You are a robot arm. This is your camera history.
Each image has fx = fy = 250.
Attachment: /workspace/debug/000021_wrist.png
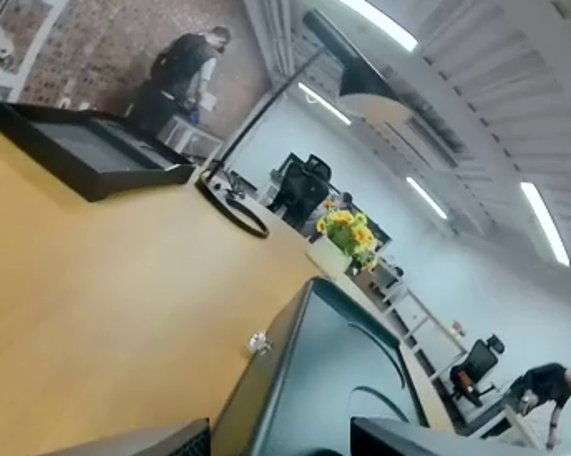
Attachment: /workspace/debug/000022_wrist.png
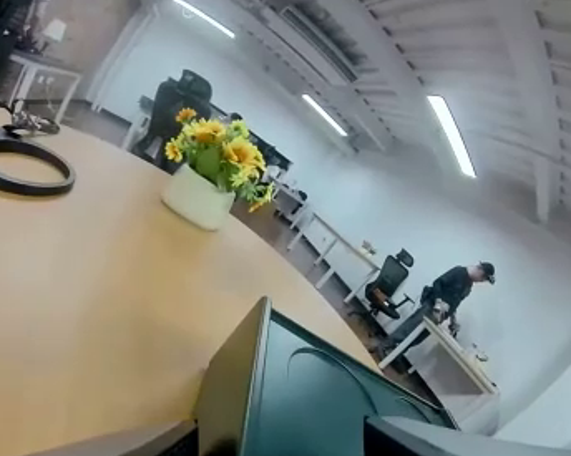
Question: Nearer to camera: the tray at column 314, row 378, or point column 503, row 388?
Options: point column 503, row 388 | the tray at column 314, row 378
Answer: the tray at column 314, row 378

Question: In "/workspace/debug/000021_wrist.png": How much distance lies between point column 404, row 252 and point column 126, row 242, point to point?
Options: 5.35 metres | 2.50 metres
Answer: 5.35 metres

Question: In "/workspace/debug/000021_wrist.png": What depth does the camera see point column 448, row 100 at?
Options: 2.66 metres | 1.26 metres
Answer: 2.66 metres

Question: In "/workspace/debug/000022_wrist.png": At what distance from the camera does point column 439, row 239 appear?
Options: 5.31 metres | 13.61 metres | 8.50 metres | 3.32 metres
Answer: 3.32 metres

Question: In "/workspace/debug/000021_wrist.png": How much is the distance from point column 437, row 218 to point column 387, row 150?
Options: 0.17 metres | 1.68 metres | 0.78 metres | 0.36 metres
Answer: 1.68 metres

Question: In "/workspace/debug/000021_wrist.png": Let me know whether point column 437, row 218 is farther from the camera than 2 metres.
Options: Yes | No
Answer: Yes

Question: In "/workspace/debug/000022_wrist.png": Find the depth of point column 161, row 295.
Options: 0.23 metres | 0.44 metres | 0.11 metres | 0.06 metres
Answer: 0.23 metres

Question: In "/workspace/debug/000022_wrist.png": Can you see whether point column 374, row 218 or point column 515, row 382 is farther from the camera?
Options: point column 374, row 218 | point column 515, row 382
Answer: point column 374, row 218

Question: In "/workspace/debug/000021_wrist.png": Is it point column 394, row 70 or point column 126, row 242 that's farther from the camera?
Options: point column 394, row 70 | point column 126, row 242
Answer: point column 394, row 70

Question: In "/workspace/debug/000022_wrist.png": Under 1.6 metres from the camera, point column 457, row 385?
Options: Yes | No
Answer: No

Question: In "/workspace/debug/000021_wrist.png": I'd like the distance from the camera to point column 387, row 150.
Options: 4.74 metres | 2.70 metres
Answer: 4.74 metres

